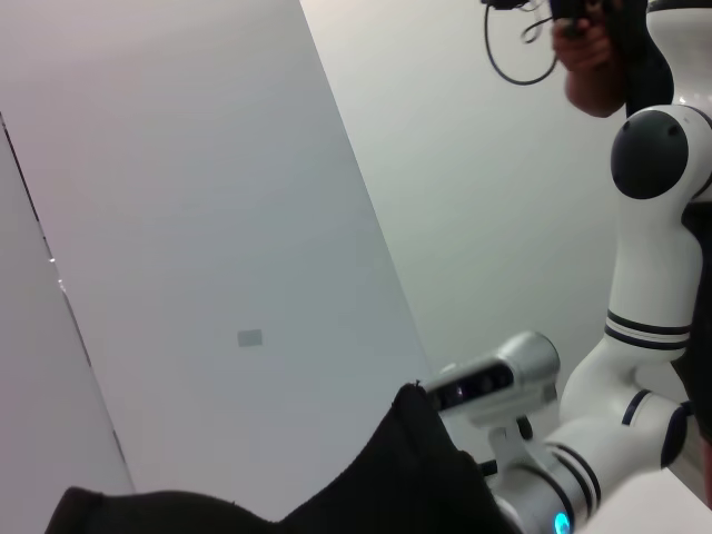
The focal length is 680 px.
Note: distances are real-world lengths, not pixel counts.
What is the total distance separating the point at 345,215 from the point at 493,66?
27.93 inches

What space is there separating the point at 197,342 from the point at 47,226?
232 millimetres

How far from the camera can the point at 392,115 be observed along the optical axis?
4.552ft

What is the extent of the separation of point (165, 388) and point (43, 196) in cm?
28.1

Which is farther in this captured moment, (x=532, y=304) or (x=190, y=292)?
(x=532, y=304)

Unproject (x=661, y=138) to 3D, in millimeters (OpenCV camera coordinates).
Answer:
(248, -105, 543)

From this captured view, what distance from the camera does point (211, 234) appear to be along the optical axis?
2.824 feet

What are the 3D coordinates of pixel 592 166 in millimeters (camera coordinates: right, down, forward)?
(520, -222, 1457)

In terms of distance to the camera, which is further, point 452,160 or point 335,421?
point 452,160

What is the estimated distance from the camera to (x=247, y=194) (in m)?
0.865

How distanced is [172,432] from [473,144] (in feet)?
2.845

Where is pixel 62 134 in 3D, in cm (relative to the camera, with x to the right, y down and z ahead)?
(-35.3, -16.9, 84.6)

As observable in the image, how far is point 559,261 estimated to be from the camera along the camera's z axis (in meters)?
1.429

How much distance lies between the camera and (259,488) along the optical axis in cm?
85.8

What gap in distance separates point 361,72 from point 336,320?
27.29 inches

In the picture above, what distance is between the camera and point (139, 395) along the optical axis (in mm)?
848

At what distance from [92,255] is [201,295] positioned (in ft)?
0.464

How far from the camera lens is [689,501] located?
2.507 ft

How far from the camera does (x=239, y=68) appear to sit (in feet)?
2.836

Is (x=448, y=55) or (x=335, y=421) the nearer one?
(x=335, y=421)

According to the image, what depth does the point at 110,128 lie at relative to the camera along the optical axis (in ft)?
2.791
